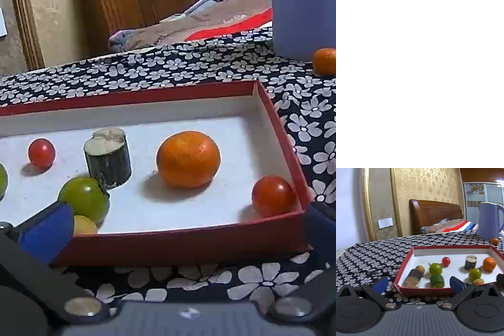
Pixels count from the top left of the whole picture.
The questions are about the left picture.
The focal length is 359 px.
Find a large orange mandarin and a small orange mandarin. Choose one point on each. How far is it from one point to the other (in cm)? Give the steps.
Large orange mandarin: pixel (188, 159), depth ~ 24.2 cm
Small orange mandarin: pixel (328, 61), depth ~ 43.5 cm
Offset in the image plane ~ 20.7 cm
Depth offset = 43.5 - 24.2 = 19.3 cm
Straight-line distance = sqrt(offset in the image plane**2 + depth offset**2) = sqrt(20.7**2 + 19.3**2) = 28.3 cm
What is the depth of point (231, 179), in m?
0.261
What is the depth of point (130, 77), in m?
0.527
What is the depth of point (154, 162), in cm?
29.4
